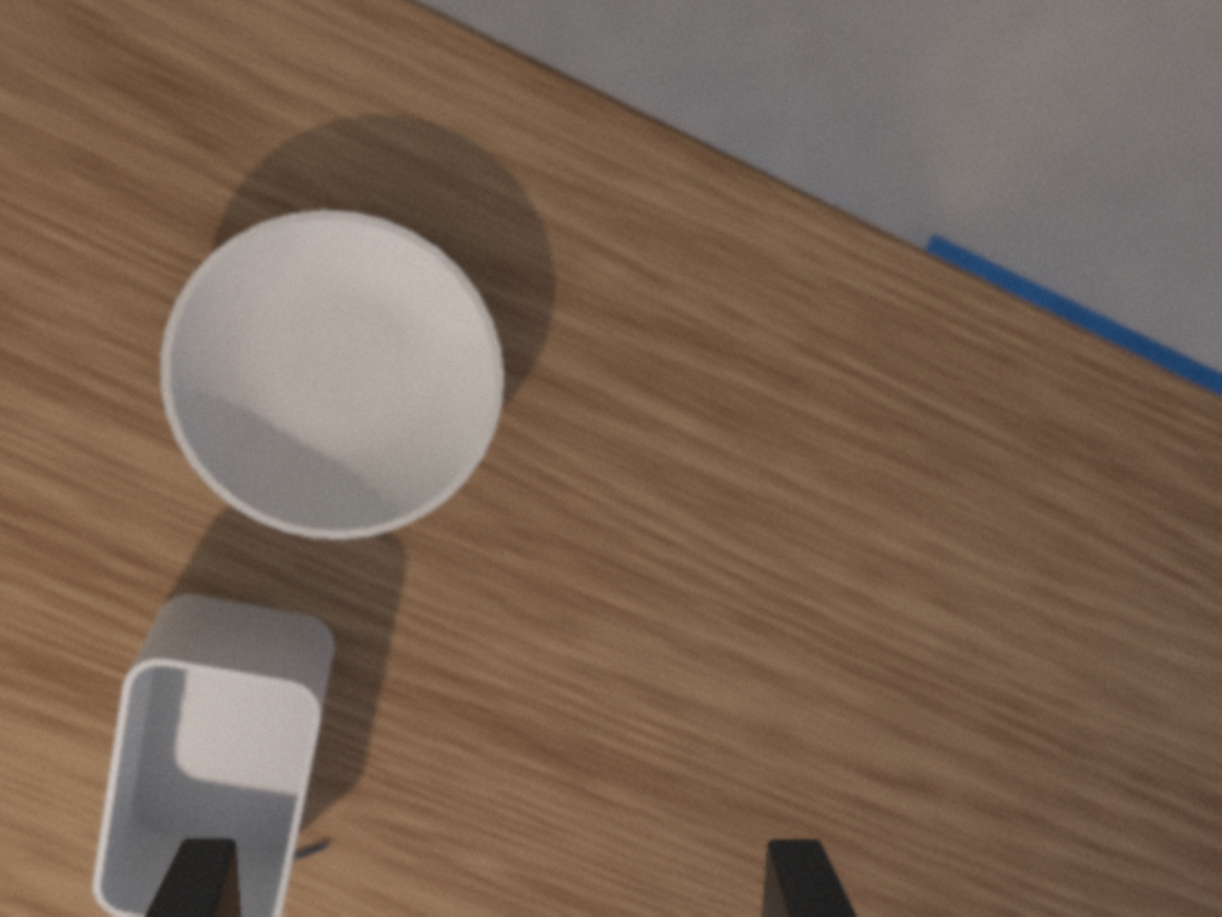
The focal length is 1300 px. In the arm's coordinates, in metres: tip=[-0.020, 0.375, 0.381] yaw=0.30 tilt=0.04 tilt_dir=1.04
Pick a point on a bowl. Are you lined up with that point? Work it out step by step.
Bowl: at (332, 375)
Where the gripper would land: (476, 329)
Error right in the picture ≈ -0.052 m
Error up in the picture ≈ -0.022 m
Picture right, in the arm's axes = (cos(yaw), sin(yaw)) = (cos(0.30), sin(0.30)) = (0.955, 0.296)
Picture up, in the arm's axes = (-sin(yaw), cos(yaw)) = (-0.296, 0.955)
Move = error right × picture right + error up × picture up = -0.052 × (0.955, 0.296) + (-0.022) × (-0.296, 0.955) = (-0.043, -0.036) m
Goal = tip + move = (-0.020, 0.375) + (-0.043, -0.036) = (-0.063, 0.339) m
Distance to move = √((-0.043)² + (-0.036)²) = 0.056 m
Lined up (within 0.02 m)? 0.056 ≥ 0.02, so no
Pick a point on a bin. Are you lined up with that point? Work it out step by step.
Bin: at (212, 748)
Where the gripper would land: (476, 329)
Error right in the picture ≈ -0.104 m
Error up in the picture ≈ -0.176 m
Picture right, in the arm's axes = (cos(yaw), sin(yaw)) = (cos(0.30), sin(0.30)) = (0.955, 0.296)
Picture up, in the arm's axes = (-sin(yaw), cos(yaw)) = (-0.296, 0.955)
Move = error right × picture right + error up × picture up = -0.104 × (0.955, 0.296) + (-0.176) × (-0.296, 0.955) = (-0.047, -0.199) m
Goal = tip + move = (-0.020, 0.375) + (-0.047, -0.199) = (-0.067, 0.176) m
Distance to move = √((-0.047)² + (-0.199)²) = 0.204 m
Lined up (within 0.02 m)? 0.204 ≥ 0.02, so no
